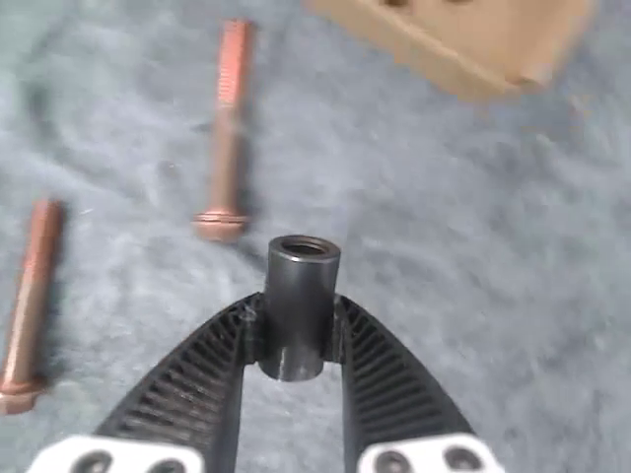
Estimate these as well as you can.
Input: Would you mind estimating how wide the black sleeve is, in cm?
Output: 1.8 cm
Input: How far is the black sleeve from me, looking through this camera, in cm?
Output: 10.9 cm
Input: How long is the black sleeve from one end to the other, in cm?
Output: 3.8 cm
